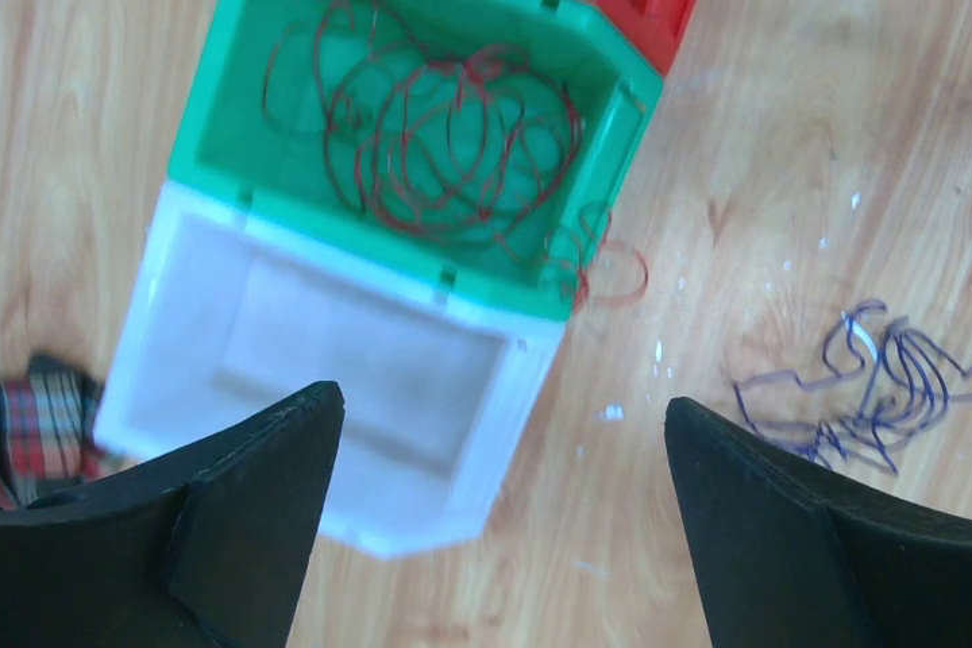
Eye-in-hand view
When the red plastic bin at pixel (659, 41) is dragged toward the photo's centre, which side of it trails, left or right?
a: left b: right
-> b: right
Should a planner that only sees the right half of the picture be able to grasp the plaid cloth at pixel (23, 452)?
a: no b: yes
-> a: no
Trimming one side off the image so that the red plastic bin at pixel (659, 41) stays in, which side goes, the right or left?
a: left b: right
-> a: left
